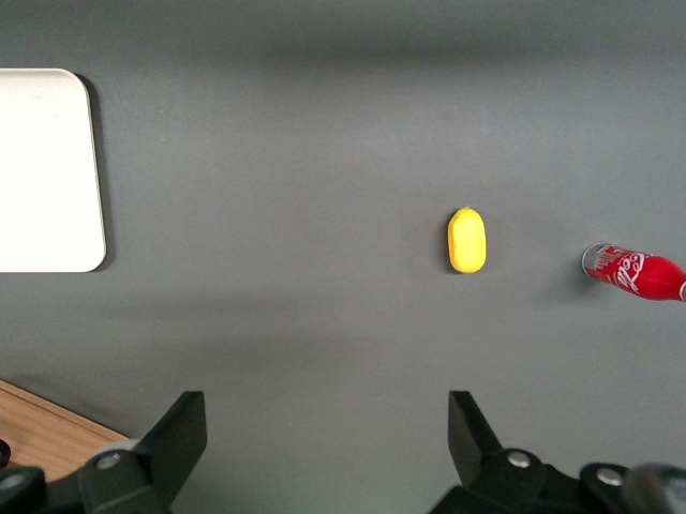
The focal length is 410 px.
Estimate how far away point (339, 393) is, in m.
0.61
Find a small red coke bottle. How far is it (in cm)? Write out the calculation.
Location: (649, 275)
Edge pixels: (630, 292), (640, 251)
Span in pixels = √((640 − 630)² + (292 − 251)²) = 42 px
Actual span ≈ 5.0 cm
Distance from the camera = focal length × actual span / span in pixels = 410 × 5.0 / 42 = 48.8 cm
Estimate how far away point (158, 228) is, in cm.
56.4
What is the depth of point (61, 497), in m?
0.09
